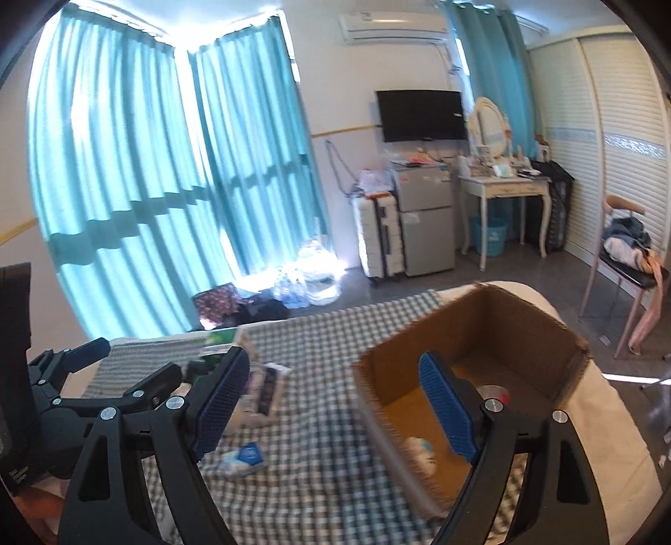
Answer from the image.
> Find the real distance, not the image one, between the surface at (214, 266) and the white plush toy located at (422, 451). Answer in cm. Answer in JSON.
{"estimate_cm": 200}
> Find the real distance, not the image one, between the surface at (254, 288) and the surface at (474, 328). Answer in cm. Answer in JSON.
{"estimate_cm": 187}
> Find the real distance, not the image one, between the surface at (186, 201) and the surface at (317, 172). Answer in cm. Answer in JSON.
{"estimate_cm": 101}
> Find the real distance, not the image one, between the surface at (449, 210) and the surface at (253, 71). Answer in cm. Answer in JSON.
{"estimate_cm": 190}
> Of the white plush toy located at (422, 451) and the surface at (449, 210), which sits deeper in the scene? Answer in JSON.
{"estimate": "surface at (449, 210)"}
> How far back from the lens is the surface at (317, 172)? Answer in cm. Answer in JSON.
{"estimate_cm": 187}
